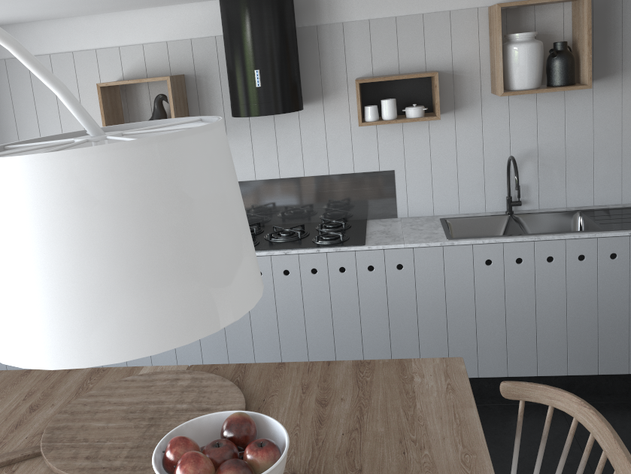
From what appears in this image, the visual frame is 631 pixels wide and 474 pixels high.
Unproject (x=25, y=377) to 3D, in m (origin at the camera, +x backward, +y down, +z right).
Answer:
(-2.37, 0.50, -1.04)

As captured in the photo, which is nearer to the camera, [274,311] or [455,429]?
[455,429]

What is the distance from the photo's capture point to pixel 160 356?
12.7 ft

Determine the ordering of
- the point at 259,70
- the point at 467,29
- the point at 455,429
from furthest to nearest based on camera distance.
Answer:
the point at 467,29
the point at 259,70
the point at 455,429

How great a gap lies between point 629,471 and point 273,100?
8.35 feet

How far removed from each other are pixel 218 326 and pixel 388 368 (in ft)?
4.42

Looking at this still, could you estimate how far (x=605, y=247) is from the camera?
3.45 meters

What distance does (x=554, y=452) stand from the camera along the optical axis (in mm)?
3224

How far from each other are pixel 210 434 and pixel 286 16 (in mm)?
2484

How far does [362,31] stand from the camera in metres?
3.81

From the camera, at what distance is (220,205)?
0.97 metres

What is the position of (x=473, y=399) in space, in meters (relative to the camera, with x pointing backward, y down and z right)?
(-1.99, 0.47, 0.46)

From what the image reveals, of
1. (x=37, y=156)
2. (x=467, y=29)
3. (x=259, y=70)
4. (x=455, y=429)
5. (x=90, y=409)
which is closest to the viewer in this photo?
(x=37, y=156)

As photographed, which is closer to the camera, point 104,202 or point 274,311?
point 104,202

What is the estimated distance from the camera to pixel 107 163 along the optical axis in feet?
2.80

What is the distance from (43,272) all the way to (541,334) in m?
3.18

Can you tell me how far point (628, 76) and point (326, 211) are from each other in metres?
1.87

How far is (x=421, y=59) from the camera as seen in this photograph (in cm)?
382

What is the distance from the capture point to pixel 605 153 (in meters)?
3.88

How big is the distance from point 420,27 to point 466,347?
1808mm

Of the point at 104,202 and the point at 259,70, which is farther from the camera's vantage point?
the point at 259,70

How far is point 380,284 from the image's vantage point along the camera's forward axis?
3620mm

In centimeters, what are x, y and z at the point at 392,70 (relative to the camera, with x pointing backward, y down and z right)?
(-385, -97, 45)
